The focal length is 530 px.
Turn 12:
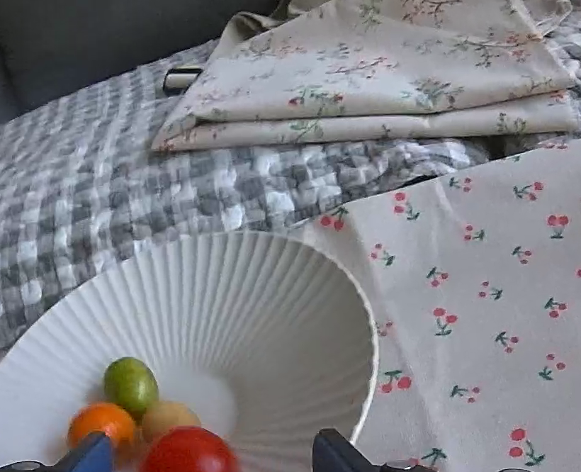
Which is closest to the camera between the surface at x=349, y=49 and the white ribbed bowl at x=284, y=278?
The white ribbed bowl at x=284, y=278.
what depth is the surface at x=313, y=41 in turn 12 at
48.5cm.
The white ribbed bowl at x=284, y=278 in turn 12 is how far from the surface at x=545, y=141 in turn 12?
20.0cm.
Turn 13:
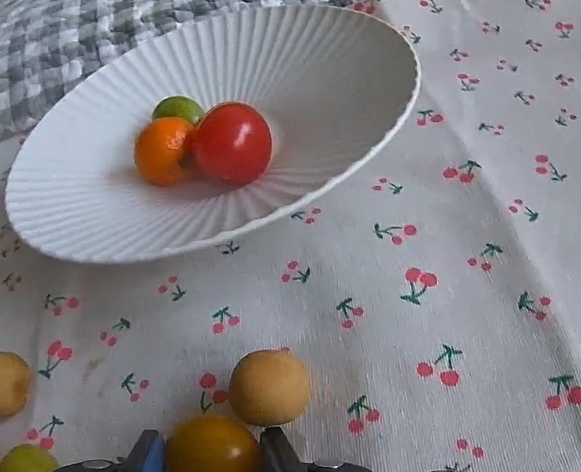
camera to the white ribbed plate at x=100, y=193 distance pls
26.0cm.
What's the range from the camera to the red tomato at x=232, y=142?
23.7cm.
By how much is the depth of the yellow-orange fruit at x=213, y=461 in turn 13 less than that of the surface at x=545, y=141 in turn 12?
19.5cm.
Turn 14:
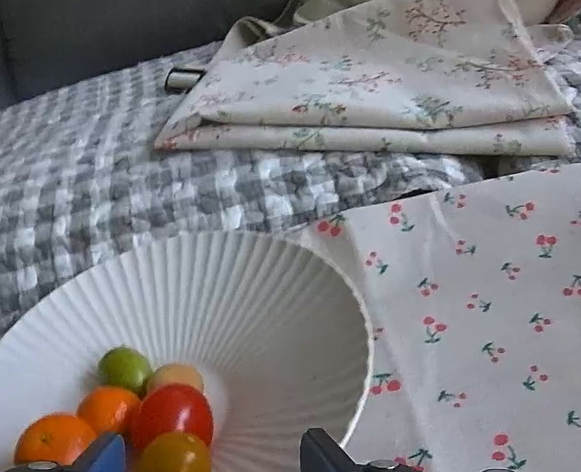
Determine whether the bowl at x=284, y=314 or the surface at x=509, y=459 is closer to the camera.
The surface at x=509, y=459.
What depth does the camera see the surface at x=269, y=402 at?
23.6cm.
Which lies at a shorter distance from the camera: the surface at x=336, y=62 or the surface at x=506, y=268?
The surface at x=506, y=268.
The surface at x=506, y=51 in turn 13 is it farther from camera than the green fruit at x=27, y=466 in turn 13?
Yes.
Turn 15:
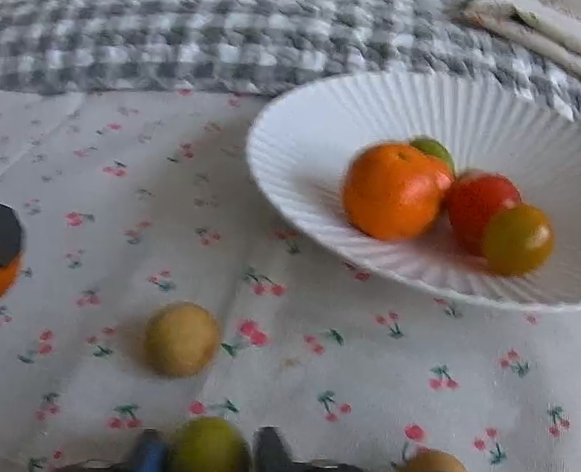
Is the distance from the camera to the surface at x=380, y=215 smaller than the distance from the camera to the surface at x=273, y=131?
Yes.
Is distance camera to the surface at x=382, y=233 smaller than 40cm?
Yes.
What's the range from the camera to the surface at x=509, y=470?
16.1cm.
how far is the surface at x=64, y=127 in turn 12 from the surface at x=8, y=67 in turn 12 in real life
31.1cm.
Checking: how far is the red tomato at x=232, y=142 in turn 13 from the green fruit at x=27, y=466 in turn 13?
16.1cm.
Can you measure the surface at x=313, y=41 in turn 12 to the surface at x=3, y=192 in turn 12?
32.1cm.
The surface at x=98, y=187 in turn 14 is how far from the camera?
38.3cm.
